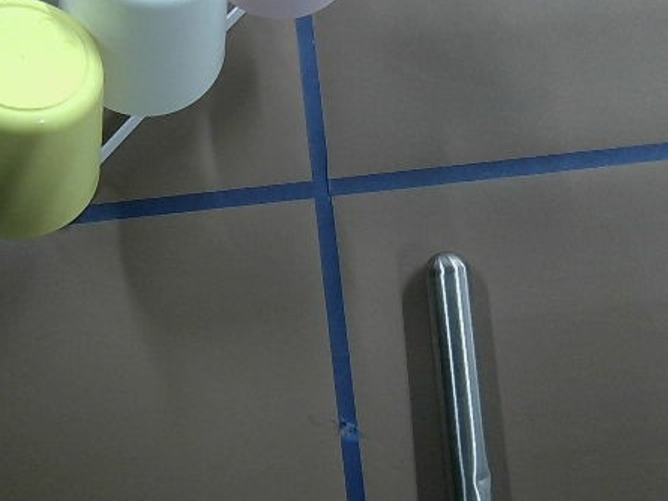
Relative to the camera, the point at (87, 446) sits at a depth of 38.0 cm.
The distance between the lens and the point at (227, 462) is 38.4 cm.
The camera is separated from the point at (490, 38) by 39.6 cm.
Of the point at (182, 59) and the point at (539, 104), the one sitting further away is the point at (539, 104).
